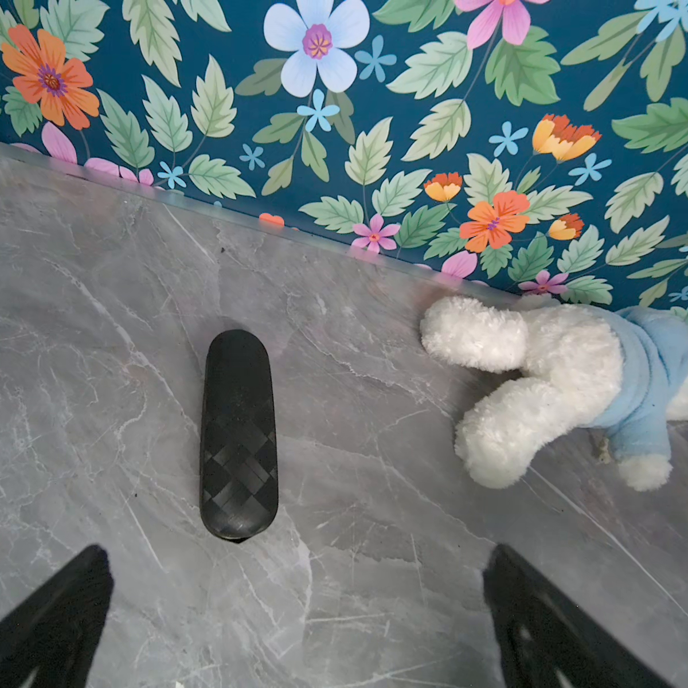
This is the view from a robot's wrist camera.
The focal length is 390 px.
Input: Would a sideways shift to the camera's right take the gripper toward or away from the plush toy?
Output: Toward.
Input: If you were moving the plush toy instead, would you move it right or left, as the camera sees it, to put it dead centre?
Output: Left.
Input: Someone sees this photo directly on a screen. Which half, left or right, should they look at to find the black oblong case near (237, 417)?
Output: Left.
